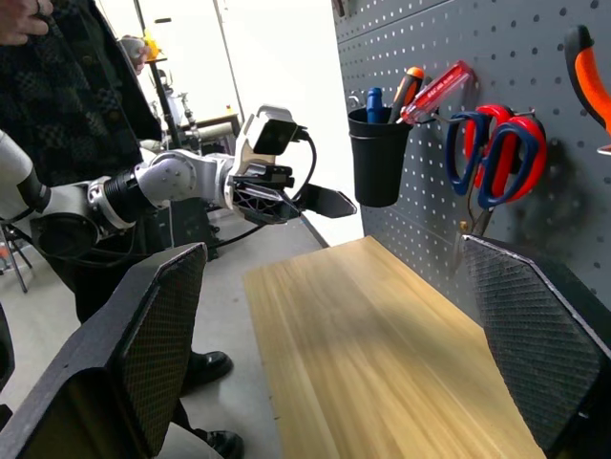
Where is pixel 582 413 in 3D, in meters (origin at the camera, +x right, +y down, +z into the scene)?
(0.047, 0.031, 0.062)

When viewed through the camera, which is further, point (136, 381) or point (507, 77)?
point (507, 77)

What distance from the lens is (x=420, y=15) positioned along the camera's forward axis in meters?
0.42

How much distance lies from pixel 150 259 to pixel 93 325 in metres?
0.02

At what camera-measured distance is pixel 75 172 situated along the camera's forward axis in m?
0.73

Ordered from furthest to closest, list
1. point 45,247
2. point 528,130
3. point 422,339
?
point 422,339 → point 45,247 → point 528,130

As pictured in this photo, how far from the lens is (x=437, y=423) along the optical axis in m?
0.38

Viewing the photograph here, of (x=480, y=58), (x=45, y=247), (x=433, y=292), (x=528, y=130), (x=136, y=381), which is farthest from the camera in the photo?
(x=433, y=292)

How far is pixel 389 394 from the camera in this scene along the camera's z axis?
0.43 meters

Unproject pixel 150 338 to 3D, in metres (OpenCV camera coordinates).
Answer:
(-0.027, 0.020, 0.067)

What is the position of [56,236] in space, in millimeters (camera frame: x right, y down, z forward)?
(-274, 8, 417)

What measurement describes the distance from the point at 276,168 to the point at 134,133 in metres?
0.56

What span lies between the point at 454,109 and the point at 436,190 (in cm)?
11.9

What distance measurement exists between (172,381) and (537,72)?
1.153 ft

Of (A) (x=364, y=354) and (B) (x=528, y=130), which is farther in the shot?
(A) (x=364, y=354)

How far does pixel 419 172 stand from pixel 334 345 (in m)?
0.27

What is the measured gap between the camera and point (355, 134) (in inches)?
18.05

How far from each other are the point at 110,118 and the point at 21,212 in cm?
47.0

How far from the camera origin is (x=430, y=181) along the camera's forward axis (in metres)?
0.50

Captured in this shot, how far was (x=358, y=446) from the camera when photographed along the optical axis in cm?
37.8

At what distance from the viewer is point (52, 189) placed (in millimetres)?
424

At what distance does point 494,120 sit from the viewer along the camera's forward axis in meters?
0.34
